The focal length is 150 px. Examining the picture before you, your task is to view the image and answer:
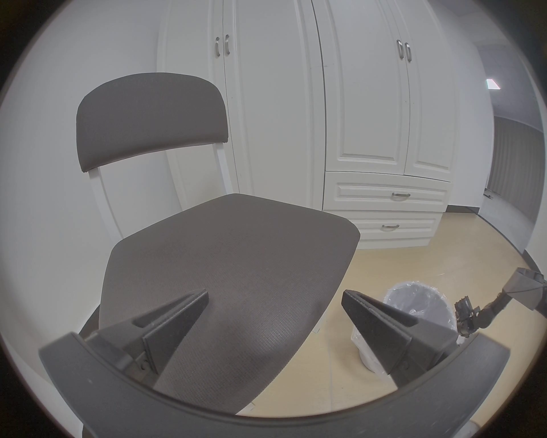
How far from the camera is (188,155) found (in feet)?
2.104

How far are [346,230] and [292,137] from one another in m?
0.500

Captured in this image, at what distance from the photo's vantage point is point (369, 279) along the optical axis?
0.594m

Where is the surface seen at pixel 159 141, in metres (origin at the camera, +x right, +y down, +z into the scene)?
(-0.255, -0.174, 0.254)

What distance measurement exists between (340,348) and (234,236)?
515mm

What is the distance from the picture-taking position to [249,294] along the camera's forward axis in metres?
0.117

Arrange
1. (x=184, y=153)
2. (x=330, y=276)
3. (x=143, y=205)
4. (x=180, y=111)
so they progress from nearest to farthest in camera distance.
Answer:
(x=330, y=276) < (x=180, y=111) < (x=184, y=153) < (x=143, y=205)

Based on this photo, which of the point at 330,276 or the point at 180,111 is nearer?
the point at 330,276

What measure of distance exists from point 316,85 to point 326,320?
0.896m

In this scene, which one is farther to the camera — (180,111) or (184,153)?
(184,153)

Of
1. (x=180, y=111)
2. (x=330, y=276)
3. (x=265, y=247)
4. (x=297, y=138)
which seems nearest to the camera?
(x=330, y=276)

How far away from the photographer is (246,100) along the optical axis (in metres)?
0.498

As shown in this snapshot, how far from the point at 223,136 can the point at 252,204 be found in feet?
0.788

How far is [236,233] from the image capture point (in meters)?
0.208

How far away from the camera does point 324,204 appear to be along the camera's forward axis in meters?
0.674

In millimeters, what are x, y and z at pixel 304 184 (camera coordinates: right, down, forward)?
(140, -158, 644)

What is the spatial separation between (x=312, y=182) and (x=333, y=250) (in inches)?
20.46

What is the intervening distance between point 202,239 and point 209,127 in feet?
1.050

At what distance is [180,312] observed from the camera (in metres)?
0.061

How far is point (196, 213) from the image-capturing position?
0.288 meters

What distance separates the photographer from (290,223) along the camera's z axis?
0.735ft

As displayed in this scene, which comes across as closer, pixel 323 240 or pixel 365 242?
pixel 323 240

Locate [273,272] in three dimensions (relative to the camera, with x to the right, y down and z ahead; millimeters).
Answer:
(1, 52, 140)
